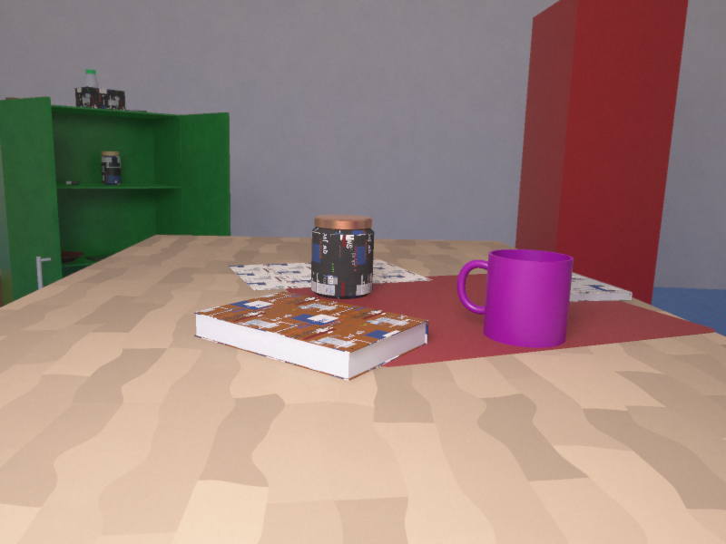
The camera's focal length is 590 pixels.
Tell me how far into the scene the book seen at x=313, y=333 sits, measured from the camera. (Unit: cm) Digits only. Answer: 56
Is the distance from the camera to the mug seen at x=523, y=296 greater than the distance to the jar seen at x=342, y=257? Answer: No.
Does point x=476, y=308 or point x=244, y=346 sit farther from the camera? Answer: point x=476, y=308
